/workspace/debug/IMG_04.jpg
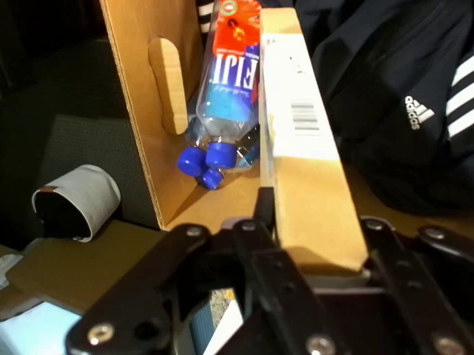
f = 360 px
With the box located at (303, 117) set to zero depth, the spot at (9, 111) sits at 196 cm.
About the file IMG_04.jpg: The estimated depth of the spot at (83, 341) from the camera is 8 cm.
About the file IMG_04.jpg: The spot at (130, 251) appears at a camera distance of 196 cm.
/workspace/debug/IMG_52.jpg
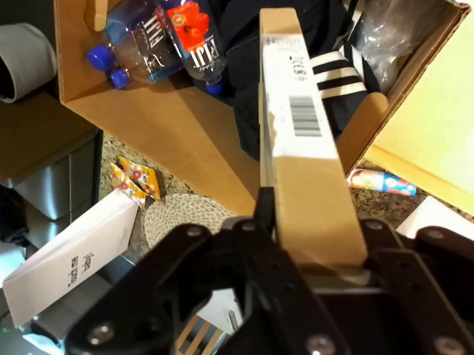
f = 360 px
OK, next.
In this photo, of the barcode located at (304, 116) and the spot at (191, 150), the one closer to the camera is the barcode located at (304, 116).
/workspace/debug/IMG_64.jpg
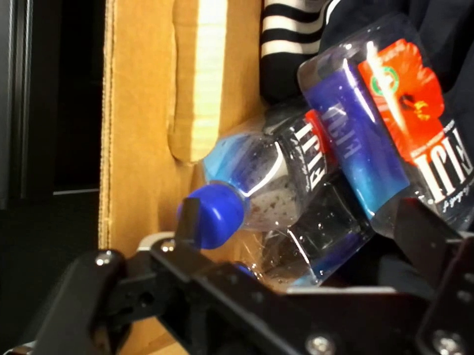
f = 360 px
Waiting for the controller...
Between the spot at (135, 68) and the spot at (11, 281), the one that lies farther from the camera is the spot at (11, 281).
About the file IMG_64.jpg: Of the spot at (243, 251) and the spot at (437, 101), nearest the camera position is the spot at (437, 101).
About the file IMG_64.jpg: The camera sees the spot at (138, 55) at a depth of 18 cm.
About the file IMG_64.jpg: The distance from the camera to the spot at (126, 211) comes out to 18 cm.
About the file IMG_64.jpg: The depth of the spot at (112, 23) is 17 cm.
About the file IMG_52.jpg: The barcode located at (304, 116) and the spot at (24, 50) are 219 cm apart.
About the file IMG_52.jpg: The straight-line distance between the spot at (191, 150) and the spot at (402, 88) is 30 cm.
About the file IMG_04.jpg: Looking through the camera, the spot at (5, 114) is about 216 cm away.
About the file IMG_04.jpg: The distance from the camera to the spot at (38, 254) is 196 cm.
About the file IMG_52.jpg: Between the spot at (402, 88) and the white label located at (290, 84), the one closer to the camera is the white label located at (290, 84).
